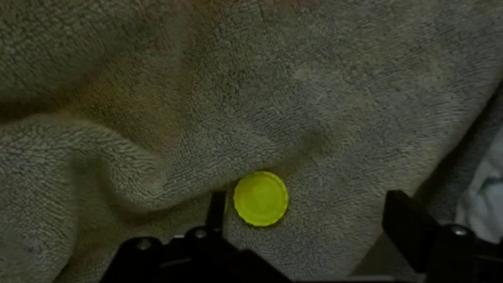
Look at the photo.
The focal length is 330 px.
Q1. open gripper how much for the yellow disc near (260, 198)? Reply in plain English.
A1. I'd estimate 3.1 cm.

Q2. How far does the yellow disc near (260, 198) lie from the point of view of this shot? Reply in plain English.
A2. About 18.4 cm from the camera.

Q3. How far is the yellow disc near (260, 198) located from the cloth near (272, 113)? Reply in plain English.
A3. It's about 4.7 cm.

